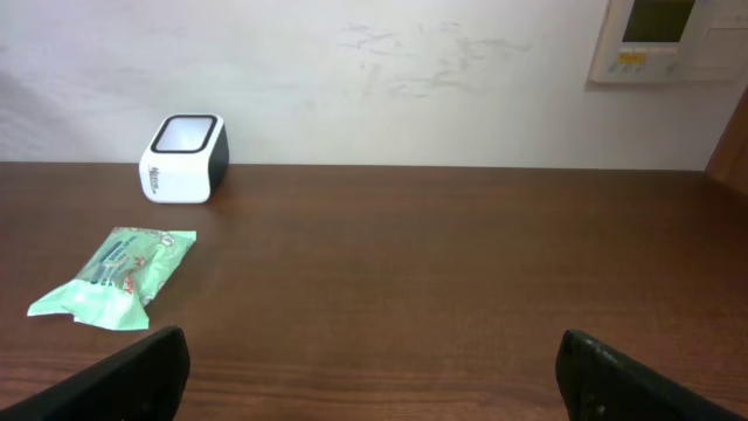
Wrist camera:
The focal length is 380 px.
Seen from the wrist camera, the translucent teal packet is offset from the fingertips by 8 in left.
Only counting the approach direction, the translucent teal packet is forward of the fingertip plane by 7 in.
